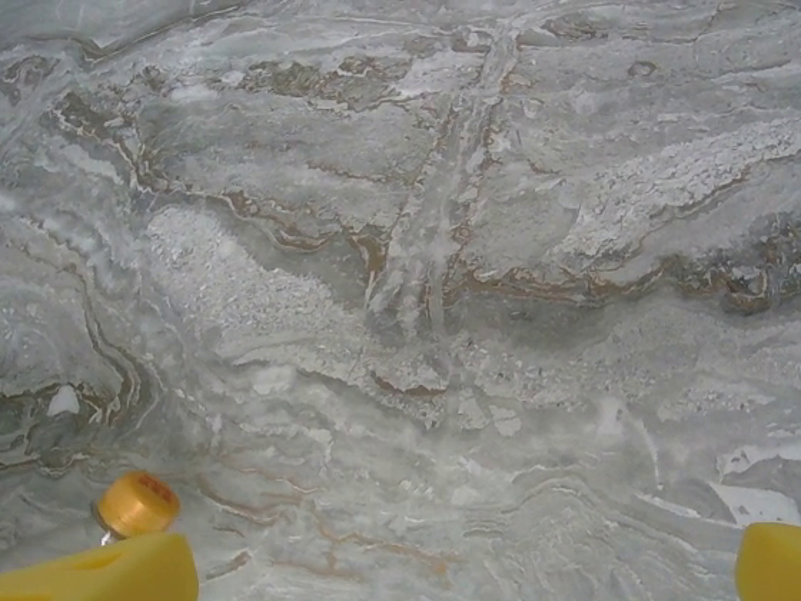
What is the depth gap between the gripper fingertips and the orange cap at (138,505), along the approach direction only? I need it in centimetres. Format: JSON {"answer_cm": 11.1}
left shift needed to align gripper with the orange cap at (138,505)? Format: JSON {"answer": true}
